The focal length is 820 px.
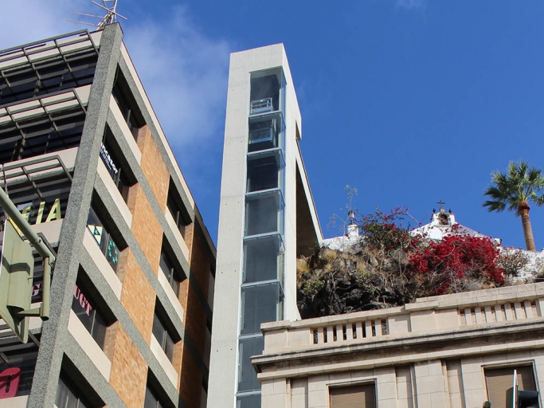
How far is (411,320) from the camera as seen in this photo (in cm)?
2070

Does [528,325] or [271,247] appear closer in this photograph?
[528,325]

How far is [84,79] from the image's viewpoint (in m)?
30.5

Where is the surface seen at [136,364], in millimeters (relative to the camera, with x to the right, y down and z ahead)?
(-4627, 5484, 28107)

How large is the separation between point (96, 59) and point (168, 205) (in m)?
7.31

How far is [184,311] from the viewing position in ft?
112

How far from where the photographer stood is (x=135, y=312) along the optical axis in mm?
28888

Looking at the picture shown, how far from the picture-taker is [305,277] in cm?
3938

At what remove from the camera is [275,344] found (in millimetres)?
21531

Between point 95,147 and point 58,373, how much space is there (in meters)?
8.19

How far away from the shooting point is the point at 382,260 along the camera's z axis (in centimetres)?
3997

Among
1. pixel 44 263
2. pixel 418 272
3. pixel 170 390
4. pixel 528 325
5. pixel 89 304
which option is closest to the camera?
pixel 44 263

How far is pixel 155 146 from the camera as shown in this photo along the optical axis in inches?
1327

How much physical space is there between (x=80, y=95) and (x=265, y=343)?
12.9 meters

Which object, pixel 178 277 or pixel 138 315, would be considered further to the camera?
pixel 178 277

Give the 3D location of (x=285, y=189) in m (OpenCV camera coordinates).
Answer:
(0.56, -0.61, 34.06)

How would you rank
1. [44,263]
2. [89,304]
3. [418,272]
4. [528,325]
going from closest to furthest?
[44,263], [528,325], [89,304], [418,272]

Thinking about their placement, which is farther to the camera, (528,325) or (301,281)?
(301,281)

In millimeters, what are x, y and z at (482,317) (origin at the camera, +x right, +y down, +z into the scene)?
(5152, 2781, 20159)

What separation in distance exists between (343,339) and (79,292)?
8.99m

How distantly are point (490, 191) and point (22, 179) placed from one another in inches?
1374

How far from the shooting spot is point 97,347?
25700 mm

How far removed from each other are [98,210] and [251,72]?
1230 centimetres
